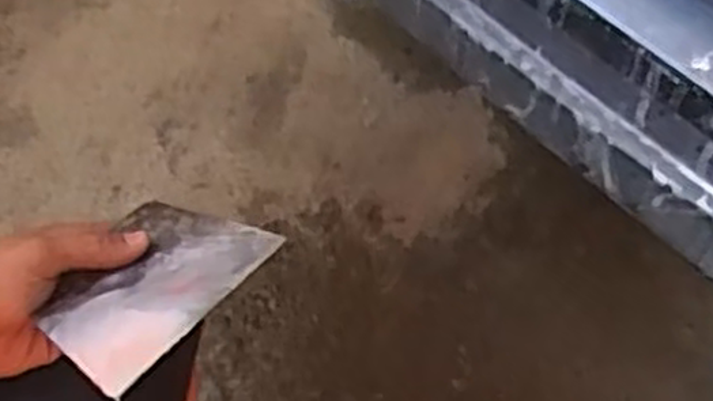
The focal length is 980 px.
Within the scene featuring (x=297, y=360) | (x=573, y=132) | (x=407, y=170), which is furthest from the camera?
(x=407, y=170)

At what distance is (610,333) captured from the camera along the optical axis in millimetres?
1024

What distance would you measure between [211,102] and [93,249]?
0.626 metres

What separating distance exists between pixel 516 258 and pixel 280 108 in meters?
0.329

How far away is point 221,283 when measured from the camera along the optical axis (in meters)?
0.570

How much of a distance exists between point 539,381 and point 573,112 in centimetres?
50.6

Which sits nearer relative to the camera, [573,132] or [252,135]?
[573,132]

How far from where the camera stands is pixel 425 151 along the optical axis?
1134 millimetres

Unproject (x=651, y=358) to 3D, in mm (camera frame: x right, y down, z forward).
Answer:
(296, 159, 1017)

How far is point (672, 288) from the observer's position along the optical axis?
3.437ft

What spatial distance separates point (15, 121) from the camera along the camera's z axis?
112.2 centimetres

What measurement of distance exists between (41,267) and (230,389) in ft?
1.506

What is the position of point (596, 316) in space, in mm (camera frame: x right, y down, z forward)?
(246, 119, 1031)

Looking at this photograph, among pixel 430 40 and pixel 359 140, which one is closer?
pixel 430 40

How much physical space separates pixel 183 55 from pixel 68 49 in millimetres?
144

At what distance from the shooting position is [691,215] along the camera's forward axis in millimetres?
524

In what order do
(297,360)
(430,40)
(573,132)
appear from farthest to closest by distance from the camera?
(297,360)
(430,40)
(573,132)

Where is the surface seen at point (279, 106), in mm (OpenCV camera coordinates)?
(-92, -112, 1170)

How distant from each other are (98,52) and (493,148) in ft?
1.620

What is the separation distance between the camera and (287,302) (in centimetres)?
102.0

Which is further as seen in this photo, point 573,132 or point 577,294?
point 577,294

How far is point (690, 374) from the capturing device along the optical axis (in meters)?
1.012

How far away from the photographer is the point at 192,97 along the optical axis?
117.4 centimetres
